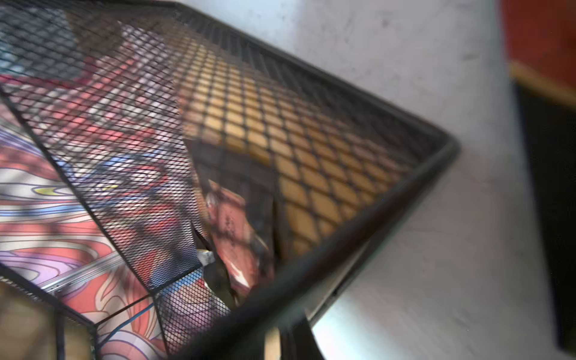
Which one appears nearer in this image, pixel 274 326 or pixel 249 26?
pixel 274 326

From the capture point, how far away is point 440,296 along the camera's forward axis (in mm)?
54

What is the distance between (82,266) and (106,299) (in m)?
0.132

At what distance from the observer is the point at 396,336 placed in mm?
71

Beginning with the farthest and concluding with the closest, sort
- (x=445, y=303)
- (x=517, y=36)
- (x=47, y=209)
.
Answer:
(x=47, y=209) → (x=445, y=303) → (x=517, y=36)

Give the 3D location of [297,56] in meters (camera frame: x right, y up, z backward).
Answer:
(0.006, 0.037, -0.064)

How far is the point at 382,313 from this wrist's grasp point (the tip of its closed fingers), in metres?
0.043

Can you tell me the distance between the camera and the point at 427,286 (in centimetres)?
5.6

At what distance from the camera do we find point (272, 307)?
1.72 inches

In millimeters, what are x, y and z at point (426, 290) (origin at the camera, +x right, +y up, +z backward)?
(41, -29, -57)

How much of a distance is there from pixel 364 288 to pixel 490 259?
0.140 feet

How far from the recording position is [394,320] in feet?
0.228

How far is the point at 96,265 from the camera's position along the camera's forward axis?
27.44 inches

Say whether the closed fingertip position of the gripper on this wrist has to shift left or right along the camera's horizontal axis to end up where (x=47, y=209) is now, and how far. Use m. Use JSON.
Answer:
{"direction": "left", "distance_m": 0.585}

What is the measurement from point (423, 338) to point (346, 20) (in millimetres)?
88

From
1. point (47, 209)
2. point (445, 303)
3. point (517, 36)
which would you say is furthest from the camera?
point (47, 209)

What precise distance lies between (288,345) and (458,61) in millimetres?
78

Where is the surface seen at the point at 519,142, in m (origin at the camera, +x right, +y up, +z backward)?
(0.041, 0.006, -0.034)

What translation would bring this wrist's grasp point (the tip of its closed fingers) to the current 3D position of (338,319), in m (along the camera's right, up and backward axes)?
(0.028, -0.013, -0.002)

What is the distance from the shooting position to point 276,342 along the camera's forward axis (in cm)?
6.1

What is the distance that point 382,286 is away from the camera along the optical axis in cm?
6.9

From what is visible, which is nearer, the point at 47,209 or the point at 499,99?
the point at 499,99

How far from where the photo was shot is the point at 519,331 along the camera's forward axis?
43mm

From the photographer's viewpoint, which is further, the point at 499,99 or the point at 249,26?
the point at 249,26

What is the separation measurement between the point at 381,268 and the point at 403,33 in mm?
62
